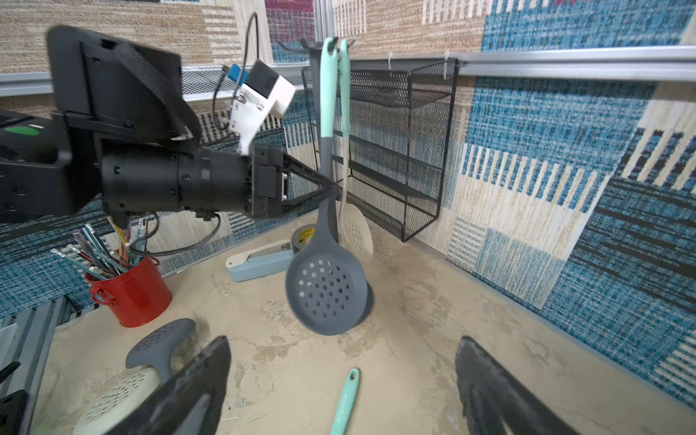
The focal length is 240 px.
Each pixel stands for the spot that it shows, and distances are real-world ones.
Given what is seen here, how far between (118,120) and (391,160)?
55.6 cm

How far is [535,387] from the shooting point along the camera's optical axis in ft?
1.17

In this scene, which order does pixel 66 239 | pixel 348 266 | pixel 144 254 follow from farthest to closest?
1. pixel 66 239
2. pixel 144 254
3. pixel 348 266

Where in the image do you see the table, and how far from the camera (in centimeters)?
(414, 300), 48.9 centimeters

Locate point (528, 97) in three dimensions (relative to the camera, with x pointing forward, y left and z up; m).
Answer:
(0.379, -0.287, 0.170)

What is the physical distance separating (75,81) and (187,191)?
91 millimetres

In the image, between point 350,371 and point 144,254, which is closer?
point 350,371

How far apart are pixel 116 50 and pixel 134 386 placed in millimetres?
398

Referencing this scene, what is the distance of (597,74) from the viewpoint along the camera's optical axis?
11.39 inches

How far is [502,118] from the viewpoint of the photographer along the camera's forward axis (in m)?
0.42

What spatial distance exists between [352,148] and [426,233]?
0.32 m

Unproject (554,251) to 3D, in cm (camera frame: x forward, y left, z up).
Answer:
(42.2, -36.4, -5.8)

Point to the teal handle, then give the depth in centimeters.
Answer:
(344, 402), 34.0 centimeters

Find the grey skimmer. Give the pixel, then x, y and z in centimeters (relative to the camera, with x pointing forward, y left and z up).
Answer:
(326, 289), at (33.1, 2.4, -9.4)

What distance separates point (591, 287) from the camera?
1.298 ft

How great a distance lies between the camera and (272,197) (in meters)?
0.24

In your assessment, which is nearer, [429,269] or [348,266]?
[348,266]

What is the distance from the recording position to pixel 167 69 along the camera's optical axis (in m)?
0.18

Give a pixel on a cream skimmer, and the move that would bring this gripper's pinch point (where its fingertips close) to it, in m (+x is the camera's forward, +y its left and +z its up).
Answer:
(355, 230), offset (0.310, -0.019, 0.028)

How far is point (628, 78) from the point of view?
275 mm

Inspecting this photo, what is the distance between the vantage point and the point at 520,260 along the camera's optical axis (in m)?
0.47
